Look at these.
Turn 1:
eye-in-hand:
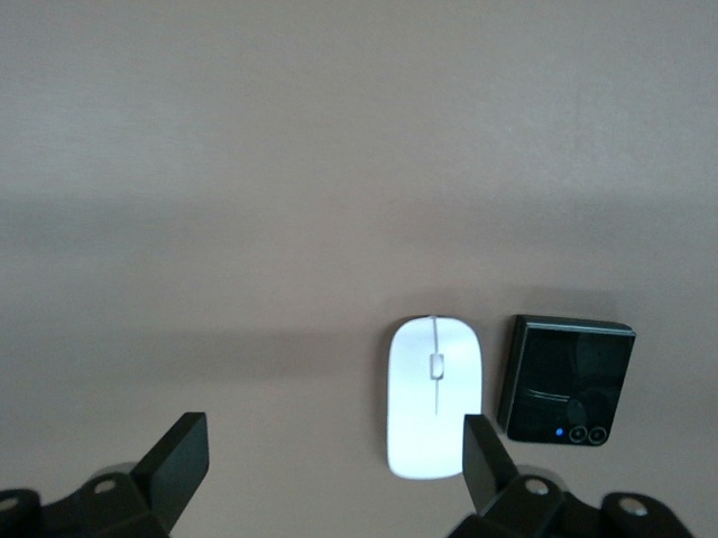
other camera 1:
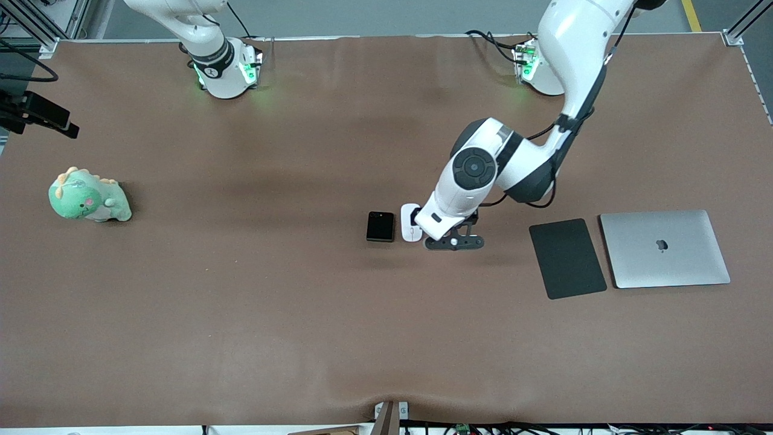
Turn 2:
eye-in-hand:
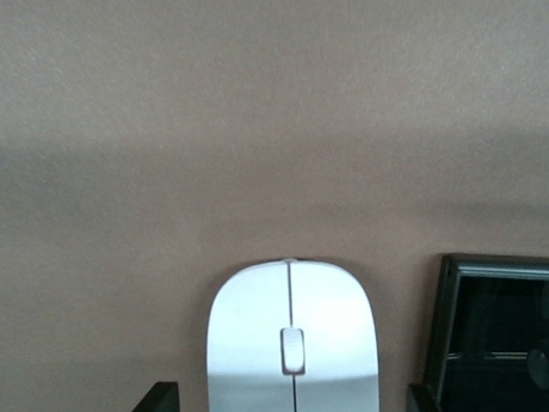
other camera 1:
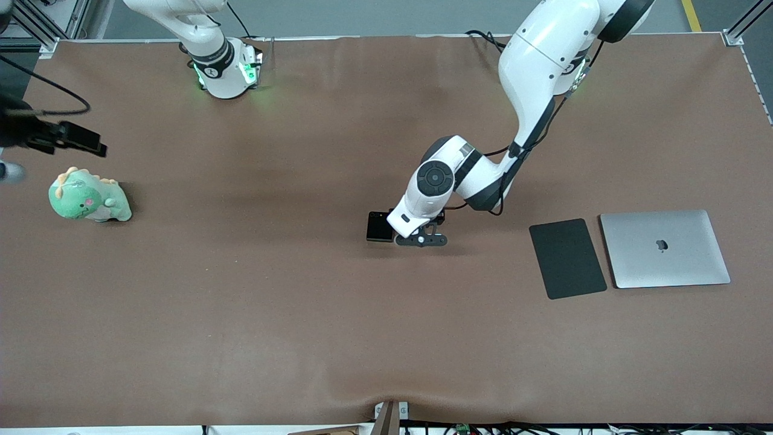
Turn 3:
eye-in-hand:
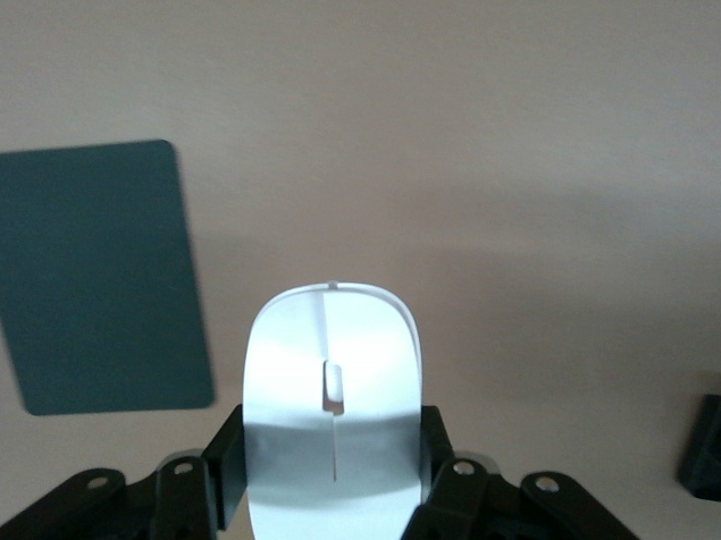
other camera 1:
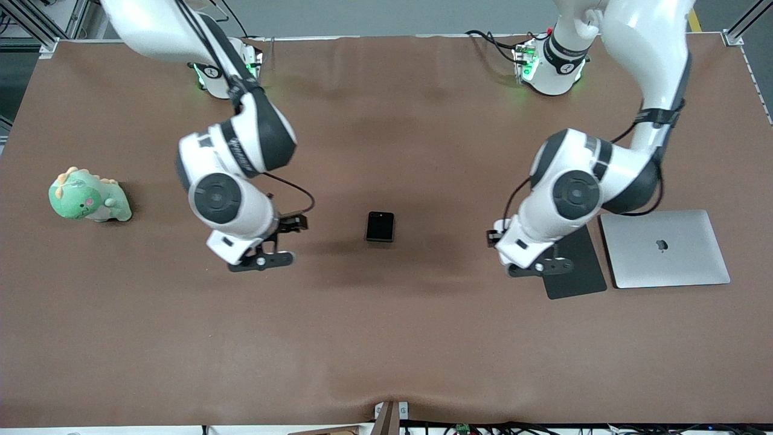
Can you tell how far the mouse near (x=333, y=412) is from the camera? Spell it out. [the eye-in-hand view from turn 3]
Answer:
one hundred thirty-six millimetres
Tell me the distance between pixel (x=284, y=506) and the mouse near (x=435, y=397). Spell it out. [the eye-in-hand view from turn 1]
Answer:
one hundred thirty-six millimetres
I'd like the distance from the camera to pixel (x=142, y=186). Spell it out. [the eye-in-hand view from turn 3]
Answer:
three hundred fifteen millimetres
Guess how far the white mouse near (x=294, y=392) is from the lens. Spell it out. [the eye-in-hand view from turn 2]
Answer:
one hundred forty-nine millimetres
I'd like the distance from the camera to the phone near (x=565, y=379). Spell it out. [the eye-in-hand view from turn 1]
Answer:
two hundred seventy-six millimetres
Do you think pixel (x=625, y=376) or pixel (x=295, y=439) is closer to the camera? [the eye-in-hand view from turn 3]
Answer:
pixel (x=295, y=439)
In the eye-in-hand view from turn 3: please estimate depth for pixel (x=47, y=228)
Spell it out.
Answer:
three hundred twenty-four millimetres
